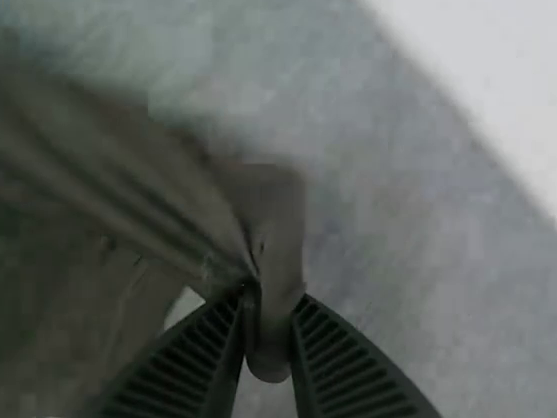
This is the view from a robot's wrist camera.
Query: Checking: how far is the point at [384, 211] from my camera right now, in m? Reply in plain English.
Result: In this image, the depth of the point at [384, 211] is roughly 0.282 m.
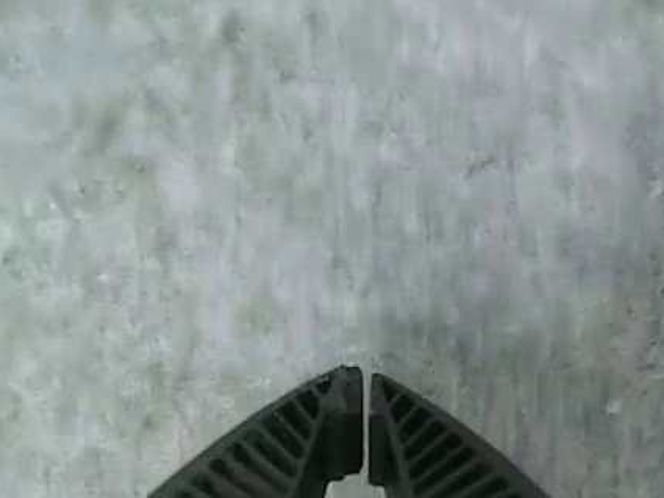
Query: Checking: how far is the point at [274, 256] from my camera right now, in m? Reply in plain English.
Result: In this image, the depth of the point at [274, 256] is roughly 0.145 m.
